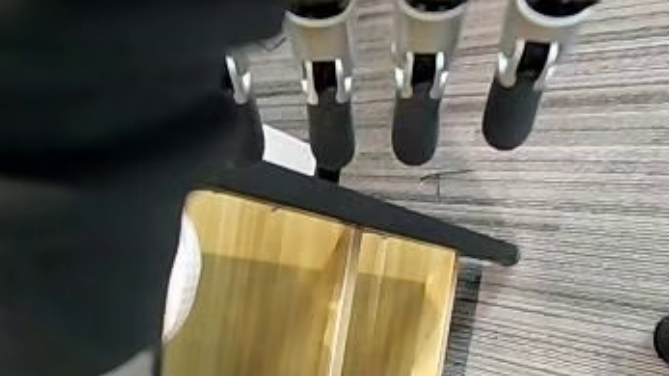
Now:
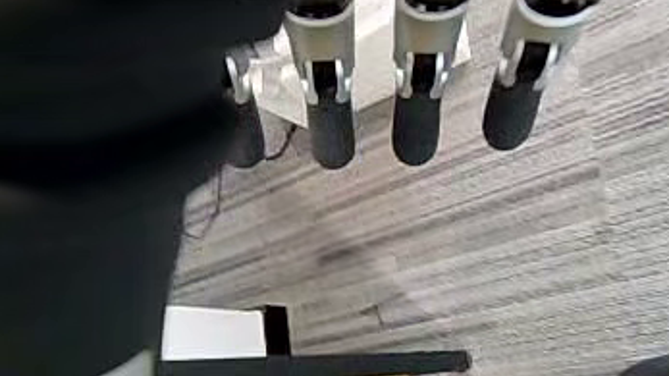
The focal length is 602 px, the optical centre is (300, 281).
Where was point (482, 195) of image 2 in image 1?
[596, 88]
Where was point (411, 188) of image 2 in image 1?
hidden
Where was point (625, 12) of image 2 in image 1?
out of view
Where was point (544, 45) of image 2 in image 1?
on the gripper
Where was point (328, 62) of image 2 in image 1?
on the gripper
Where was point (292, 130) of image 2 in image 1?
out of view
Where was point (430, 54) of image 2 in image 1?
on the gripper
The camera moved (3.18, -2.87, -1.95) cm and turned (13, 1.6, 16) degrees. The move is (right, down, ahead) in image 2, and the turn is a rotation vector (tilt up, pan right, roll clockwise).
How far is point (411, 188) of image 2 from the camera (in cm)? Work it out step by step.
Match in image 1: hidden, so can't triangulate
Depth by eye: about 73.3 cm
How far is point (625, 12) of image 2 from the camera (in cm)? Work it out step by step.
Match in image 1: out of view, so can't triangulate
Depth by eye: about 59.9 cm
